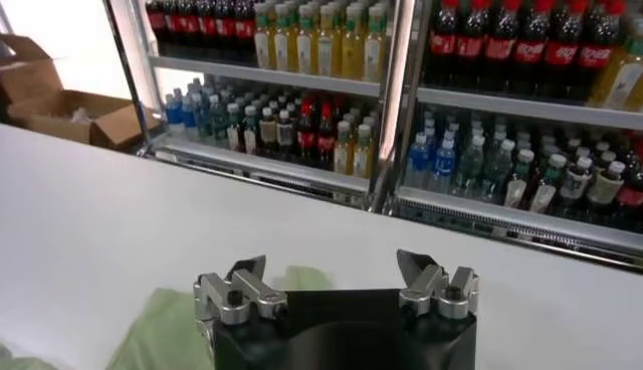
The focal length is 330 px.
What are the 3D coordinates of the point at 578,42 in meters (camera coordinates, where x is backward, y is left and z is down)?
(-0.805, -0.616, -0.355)

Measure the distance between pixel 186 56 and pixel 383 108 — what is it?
0.747 m

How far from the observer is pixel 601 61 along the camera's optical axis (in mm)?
798

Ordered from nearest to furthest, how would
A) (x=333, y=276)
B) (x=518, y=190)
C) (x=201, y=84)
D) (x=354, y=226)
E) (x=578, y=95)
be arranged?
1. (x=333, y=276)
2. (x=354, y=226)
3. (x=578, y=95)
4. (x=518, y=190)
5. (x=201, y=84)

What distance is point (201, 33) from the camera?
112.5 centimetres

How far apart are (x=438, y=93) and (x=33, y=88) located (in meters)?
2.626

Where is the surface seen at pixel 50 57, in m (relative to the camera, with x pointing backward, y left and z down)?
(-2.260, 1.875, -0.893)

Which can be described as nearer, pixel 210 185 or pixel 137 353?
pixel 137 353

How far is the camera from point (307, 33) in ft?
3.298

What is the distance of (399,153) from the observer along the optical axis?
1.062m

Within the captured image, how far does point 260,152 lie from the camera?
4.180ft

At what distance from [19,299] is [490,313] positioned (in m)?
0.390

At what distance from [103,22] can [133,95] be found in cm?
118.1

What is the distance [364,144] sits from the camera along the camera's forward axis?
1.106 m

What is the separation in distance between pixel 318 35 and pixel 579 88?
2.365 feet

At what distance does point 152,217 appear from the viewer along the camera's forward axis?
1.189 feet

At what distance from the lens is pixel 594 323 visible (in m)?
0.264

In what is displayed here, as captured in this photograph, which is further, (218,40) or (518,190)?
(218,40)

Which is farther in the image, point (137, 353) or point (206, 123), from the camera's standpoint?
point (206, 123)

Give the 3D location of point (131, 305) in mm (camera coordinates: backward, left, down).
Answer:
(-272, 160, 96)

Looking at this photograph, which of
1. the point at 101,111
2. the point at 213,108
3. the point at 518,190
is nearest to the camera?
the point at 518,190

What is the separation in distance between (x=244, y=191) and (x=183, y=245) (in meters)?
0.101

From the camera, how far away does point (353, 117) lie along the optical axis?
115.6cm
